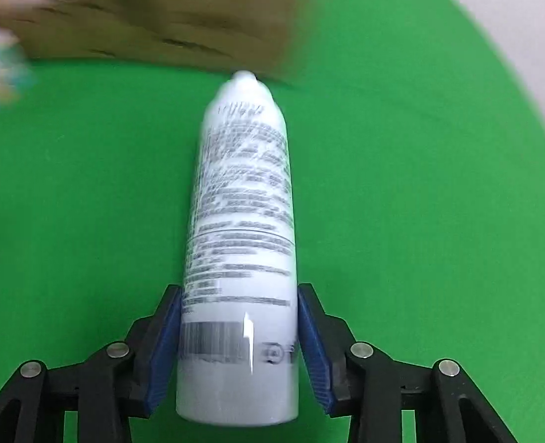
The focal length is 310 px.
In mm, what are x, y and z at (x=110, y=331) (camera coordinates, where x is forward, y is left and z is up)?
(131, 80, -57)

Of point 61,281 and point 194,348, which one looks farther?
point 61,281

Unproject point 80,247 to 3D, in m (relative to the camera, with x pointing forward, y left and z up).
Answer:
(0.146, 0.107, -0.016)

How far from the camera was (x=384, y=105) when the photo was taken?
0.723 ft

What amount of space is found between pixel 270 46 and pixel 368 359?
20.4cm

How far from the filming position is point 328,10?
0.30 m

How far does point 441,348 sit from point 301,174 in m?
0.13

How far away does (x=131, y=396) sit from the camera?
0.200 feet

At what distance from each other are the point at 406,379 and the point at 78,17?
0.955 feet

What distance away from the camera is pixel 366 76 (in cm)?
23.6

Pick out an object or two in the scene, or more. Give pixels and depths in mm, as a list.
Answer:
- white spray bottle (241, 225): 111 mm
- cardboard box (189, 22): 178 mm

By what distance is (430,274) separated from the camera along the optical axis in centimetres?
16.5

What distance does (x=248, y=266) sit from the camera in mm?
105

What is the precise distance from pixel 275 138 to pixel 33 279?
153 mm

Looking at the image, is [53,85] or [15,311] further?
[53,85]

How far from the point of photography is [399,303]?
155 mm

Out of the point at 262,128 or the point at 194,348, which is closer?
the point at 194,348

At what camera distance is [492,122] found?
25.3cm
